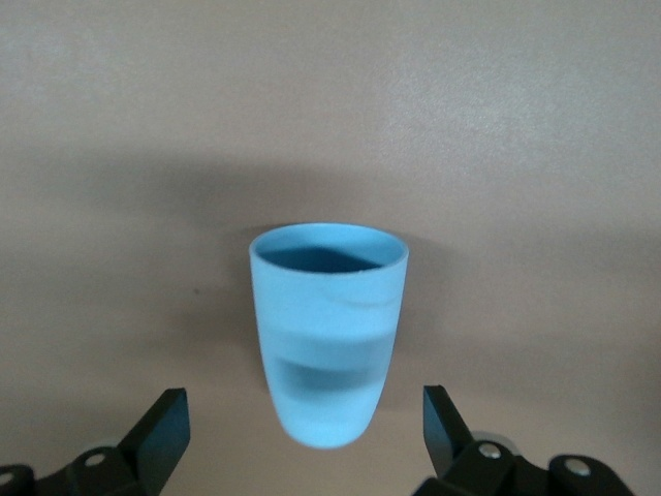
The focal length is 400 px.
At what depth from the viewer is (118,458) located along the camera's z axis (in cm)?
10.6

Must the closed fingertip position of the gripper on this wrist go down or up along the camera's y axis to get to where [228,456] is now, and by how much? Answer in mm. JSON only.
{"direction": "down", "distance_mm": 81}

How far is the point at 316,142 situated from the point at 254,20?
2.67 inches

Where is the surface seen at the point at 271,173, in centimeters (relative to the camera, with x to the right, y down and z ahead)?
(-3.4, -4.2, 22.1)

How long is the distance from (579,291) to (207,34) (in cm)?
25.1

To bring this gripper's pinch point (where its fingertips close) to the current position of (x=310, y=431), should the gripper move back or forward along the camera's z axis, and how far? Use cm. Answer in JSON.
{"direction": "forward", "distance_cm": 4.7}

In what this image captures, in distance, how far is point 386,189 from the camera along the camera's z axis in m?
0.221

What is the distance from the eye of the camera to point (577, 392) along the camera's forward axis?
0.249 meters

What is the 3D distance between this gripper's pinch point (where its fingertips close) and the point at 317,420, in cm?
4.9

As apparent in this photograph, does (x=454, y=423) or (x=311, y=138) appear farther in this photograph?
(x=311, y=138)

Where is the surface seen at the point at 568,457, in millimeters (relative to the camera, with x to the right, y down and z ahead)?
(60, 53, 100)

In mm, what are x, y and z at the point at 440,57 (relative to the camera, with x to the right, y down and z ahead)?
(55, -98, 203)

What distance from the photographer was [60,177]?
8.92 inches

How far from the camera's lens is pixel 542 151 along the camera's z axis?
0.213 metres

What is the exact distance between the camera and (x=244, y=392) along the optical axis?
10.15 inches

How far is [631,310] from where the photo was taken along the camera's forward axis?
9.22 inches

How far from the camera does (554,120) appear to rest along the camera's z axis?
0.685 feet

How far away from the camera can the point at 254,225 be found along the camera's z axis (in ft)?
0.753

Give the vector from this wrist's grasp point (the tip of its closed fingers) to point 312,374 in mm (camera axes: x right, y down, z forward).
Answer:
(1, 0, 29)

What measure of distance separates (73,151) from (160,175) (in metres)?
0.050

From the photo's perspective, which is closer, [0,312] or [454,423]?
[454,423]

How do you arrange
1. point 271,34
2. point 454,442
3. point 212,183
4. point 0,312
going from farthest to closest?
point 0,312 → point 212,183 → point 271,34 → point 454,442

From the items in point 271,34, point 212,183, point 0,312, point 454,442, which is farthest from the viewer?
point 0,312

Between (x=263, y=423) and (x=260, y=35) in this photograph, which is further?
(x=263, y=423)

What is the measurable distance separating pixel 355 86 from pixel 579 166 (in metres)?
0.128

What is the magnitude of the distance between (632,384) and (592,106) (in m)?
0.172

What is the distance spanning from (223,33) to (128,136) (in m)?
0.076
